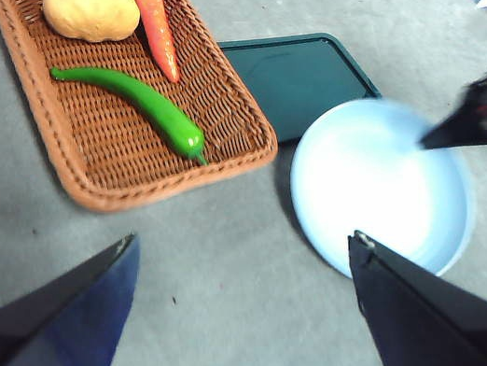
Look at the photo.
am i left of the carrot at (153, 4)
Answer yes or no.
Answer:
no
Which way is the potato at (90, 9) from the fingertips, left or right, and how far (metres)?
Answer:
0.151 left
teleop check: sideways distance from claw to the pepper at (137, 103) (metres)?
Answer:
0.106 left
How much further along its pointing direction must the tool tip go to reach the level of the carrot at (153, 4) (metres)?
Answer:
0.368
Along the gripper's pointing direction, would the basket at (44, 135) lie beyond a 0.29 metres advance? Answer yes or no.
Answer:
no
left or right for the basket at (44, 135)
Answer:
left
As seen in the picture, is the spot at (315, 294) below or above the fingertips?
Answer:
below
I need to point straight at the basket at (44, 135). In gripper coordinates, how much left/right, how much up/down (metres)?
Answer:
0.151 left, then 0.023 down
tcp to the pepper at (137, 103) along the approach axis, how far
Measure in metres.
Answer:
0.293
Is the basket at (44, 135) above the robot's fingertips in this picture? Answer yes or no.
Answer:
yes
